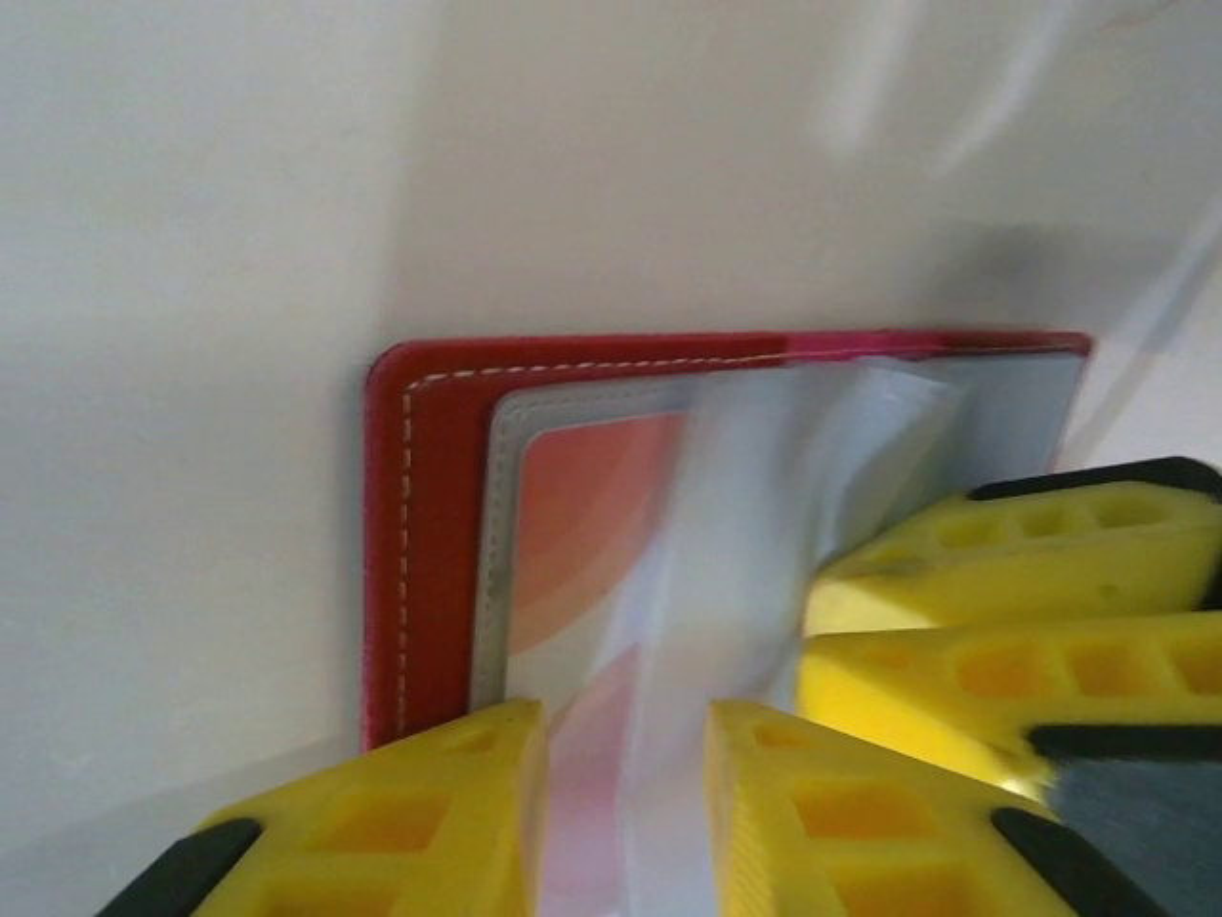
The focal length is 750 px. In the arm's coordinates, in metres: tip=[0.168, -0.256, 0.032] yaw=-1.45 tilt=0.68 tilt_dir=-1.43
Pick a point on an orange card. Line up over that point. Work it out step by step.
Orange card: pixel (583, 537)
Spot straight below the gripper: (571, 688)
Error right in the picture ≈ 0.003 m
Error up in the picture ≈ 0.023 m
Picture right, in the arm's axes = (cos(yaw), sin(yaw)) = (cos(-1.45), sin(-1.45)) = (0.121, -0.993)
Picture up, in the arm's axes = (-sin(yaw), cos(yaw)) = (0.993, 0.121)
Move = error right × picture right + error up × picture up = 0.003 × (0.121, -0.993) + 0.023 × (0.993, 0.121) = (0.023, 0.000) m
New position = tip + move = (0.168, -0.256) + (0.023, 0.000) = (0.191, -0.256) m
Distance to move = √(0.023² + 0.000²) = 0.023 m
Lined up already (within 0.02 m)? 0.023 ≥ 0.02, so no
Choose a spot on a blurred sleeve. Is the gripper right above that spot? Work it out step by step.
Blurred sleeve: pixel (764, 497)
Spot straight below the gripper: (571, 688)
Error right in the picture ≈ 0.037 m
Error up in the picture ≈ 0.016 m
Picture right, in the arm's axes = (cos(yaw), sin(yaw)) = (cos(-1.45), sin(-1.45)) = (0.121, -0.993)
Picture up, in the arm's axes = (-sin(yaw), cos(yaw)) = (0.993, 0.121)
Move = error right × picture right + error up × picture up = 0.037 × (0.121, -0.993) + 0.016 × (0.993, 0.121) = (0.020, -0.035) m
New position = tip + move = (0.168, -0.256) + (0.020, -0.035) = (0.188, -0.291) m
Distance to move = √(0.020² + (-0.035)²) = 0.040 m
Lined up (within 0.02 m)? 0.040 ≥ 0.02, so no
